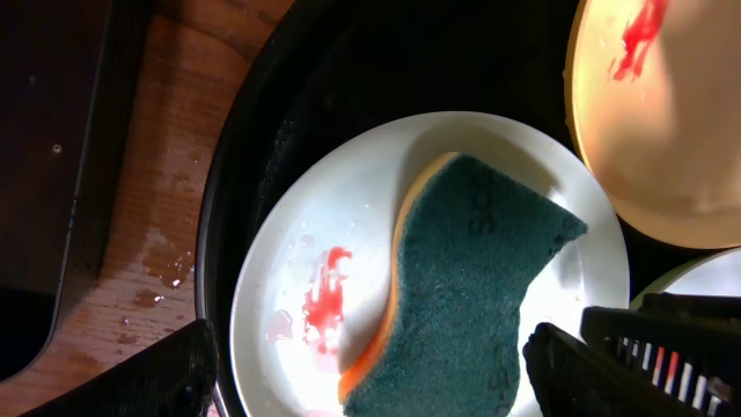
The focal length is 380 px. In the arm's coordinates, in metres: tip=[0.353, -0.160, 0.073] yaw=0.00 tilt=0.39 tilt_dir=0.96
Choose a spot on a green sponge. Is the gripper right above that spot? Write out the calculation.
Green sponge: at (486, 289)
Where the gripper would land: (332, 262)
Error right in the picture ≈ 0.059 m
Error up in the picture ≈ -0.005 m
Picture right, in the arm's axes = (cos(yaw), sin(yaw)) = (cos(0.00), sin(0.00)) = (1.000, 0.000)
Picture up, in the arm's axes = (-sin(yaw), cos(yaw)) = (0.000, 1.000)
Move = error right × picture right + error up × picture up = 0.059 × (1.000, 0.000) + (-0.005) × (0.000, 1.000) = (0.059, -0.005) m
New position = tip + move = (0.353, -0.160) + (0.059, -0.005) = (0.412, -0.165) m
Length of the move = √(0.059² + (-0.005)²) = 0.059 m
Lined up (within 0.02 m)? 0.059 ≥ 0.02, so no
